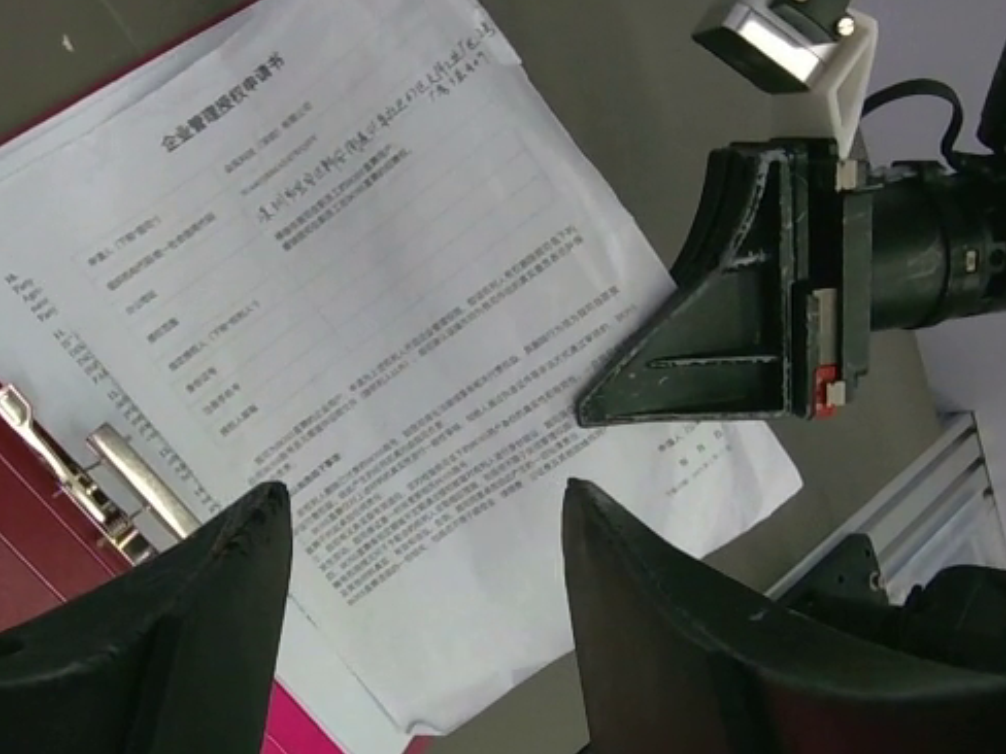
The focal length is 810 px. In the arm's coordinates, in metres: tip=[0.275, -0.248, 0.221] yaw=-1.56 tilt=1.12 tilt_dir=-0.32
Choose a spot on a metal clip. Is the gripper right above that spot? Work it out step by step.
Metal clip: pixel (112, 448)
Where the gripper would land: (151, 509)
Error right in the picture ≈ -0.016 m
Error up in the picture ≈ 0.023 m
Picture right, in the arm's axes = (cos(yaw), sin(yaw)) = (cos(-1.56), sin(-1.56)) = (0.011, -1.000)
Picture up, in the arm's axes = (-sin(yaw), cos(yaw)) = (1.000, 0.011)
Move = error right · picture right + error up · picture up = -0.016 · (0.011, -1.000) + 0.023 · (1.000, 0.011) = (0.023, 0.016) m
New position = tip + move = (0.275, -0.248) + (0.023, 0.016) = (0.298, -0.232) m
Distance to move = √(0.023² + 0.016²) = 0.028 m
Lined up (within 0.02 m)? 0.028 ≥ 0.02, so no
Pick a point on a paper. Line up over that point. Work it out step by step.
Paper: pixel (351, 266)
Where the gripper would land: (151, 509)
Error right in the picture ≈ 0.071 m
Error up in the picture ≈ 0.101 m
Picture right, in the arm's axes = (cos(yaw), sin(yaw)) = (cos(-1.56), sin(-1.56)) = (0.011, -1.000)
Picture up, in the arm's axes = (-sin(yaw), cos(yaw)) = (1.000, 0.011)
Move = error right · picture right + error up · picture up = 0.071 · (0.011, -1.000) + 0.101 · (1.000, 0.011) = (0.102, -0.070) m
New position = tip + move = (0.275, -0.248) + (0.102, -0.070) = (0.377, -0.318) m
Distance to move = √(0.102² + (-0.070)²) = 0.124 m
Lined up already (within 0.02 m)? 0.124 ≥ 0.02, so no
